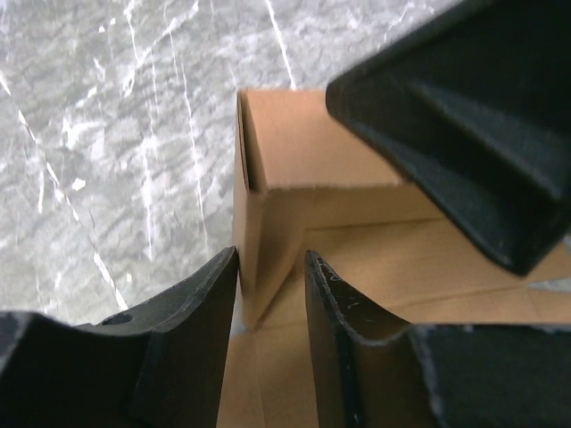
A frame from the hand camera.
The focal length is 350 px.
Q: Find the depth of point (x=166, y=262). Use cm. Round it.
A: 18 centimeters
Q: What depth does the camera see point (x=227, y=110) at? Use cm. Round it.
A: 23 centimeters
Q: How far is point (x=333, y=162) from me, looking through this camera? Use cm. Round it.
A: 11 centimeters
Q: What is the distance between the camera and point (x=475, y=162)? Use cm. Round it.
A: 9 centimeters
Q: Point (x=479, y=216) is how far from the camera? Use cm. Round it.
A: 9 centimeters
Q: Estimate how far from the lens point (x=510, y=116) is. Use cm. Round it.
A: 8 centimeters
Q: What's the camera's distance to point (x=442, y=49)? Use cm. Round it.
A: 8 centimeters
